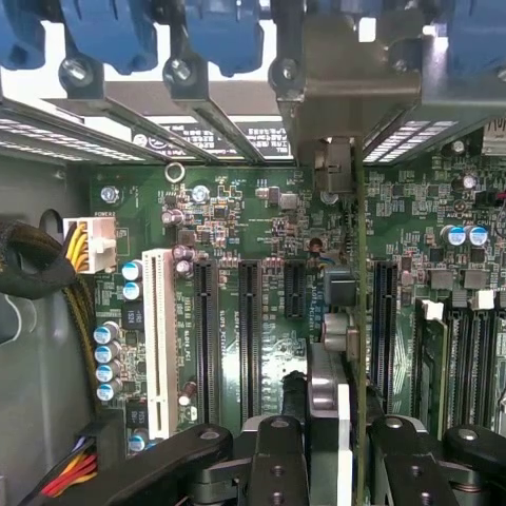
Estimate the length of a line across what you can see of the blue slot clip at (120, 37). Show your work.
Real size ≈ 1.3 cm
Opposite edges: (72, 37), (156, 37)
Size in the image = 156 − 72 = 84 px
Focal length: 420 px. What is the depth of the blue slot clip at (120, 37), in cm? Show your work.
Depth = focal length × real size ÷ size in the image = 420 × 1.3 ÷ 84 = 6.5 cm
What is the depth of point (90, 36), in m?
0.07
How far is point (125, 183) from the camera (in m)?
0.19
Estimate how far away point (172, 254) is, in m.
0.18
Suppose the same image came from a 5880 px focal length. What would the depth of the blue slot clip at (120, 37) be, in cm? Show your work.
Depth = focal length × real size ÷ size in the image = 5880 × 1.3 ÷ 84 = 91.0 cm
